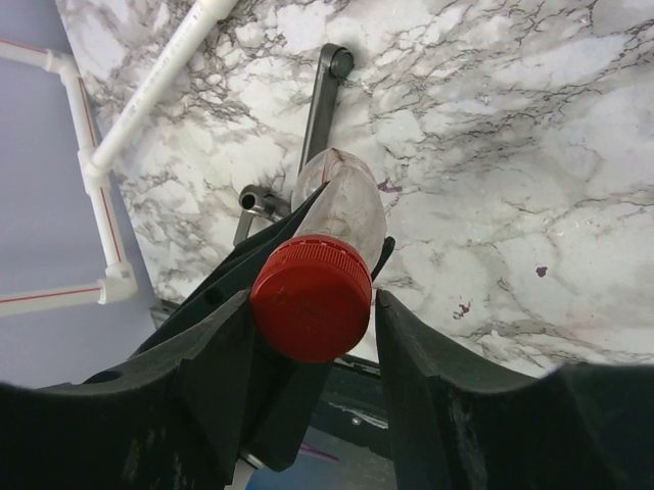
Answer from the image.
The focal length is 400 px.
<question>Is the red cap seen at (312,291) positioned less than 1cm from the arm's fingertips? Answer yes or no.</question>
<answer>no</answer>
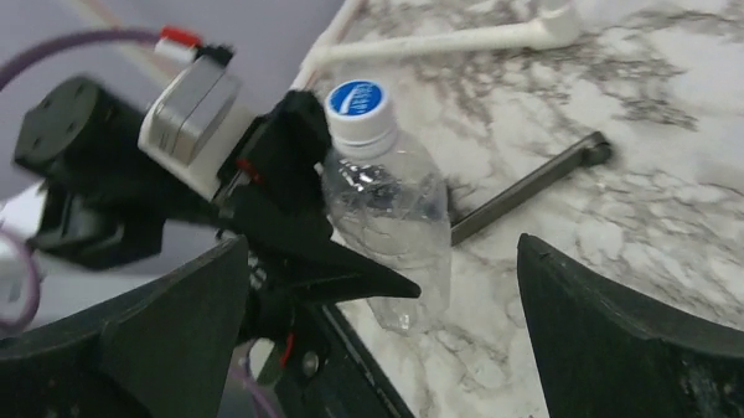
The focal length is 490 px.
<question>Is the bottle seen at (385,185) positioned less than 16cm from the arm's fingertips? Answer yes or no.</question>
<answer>yes</answer>
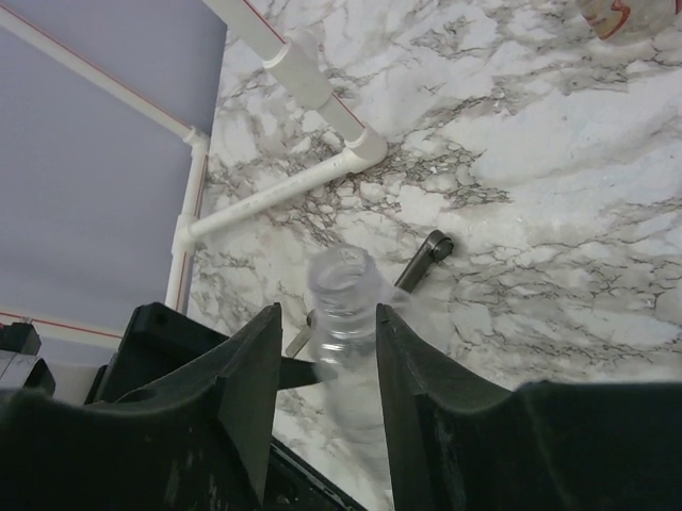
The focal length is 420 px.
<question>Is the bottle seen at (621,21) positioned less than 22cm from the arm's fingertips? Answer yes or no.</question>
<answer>no</answer>
